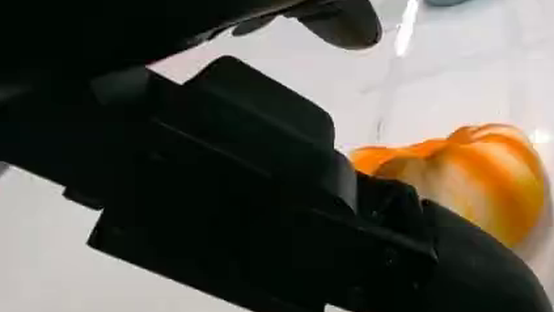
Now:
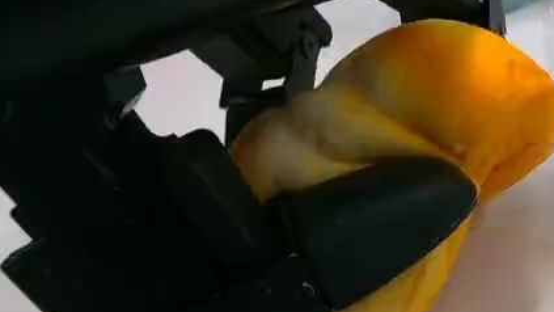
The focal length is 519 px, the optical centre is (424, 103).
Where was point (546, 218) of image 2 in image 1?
hidden
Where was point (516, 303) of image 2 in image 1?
hidden
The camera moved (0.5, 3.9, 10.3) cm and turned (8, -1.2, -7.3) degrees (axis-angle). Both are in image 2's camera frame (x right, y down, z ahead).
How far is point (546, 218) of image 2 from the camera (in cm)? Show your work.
Match in image 1: hidden, so can't triangulate
Depth ≈ 14.9 cm
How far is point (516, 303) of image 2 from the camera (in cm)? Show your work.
Match in image 1: hidden, so can't triangulate
Depth ≈ 12.4 cm
